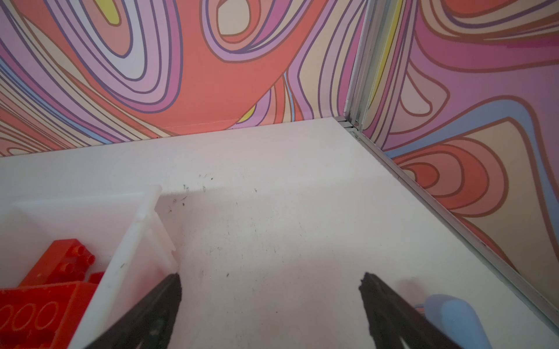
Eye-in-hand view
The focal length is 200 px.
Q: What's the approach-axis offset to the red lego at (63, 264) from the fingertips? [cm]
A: 5.5 centimeters from the fingertips.
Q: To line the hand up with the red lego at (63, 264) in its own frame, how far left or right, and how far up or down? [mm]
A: You'd move 173 millimeters to the left and 52 millimeters down.
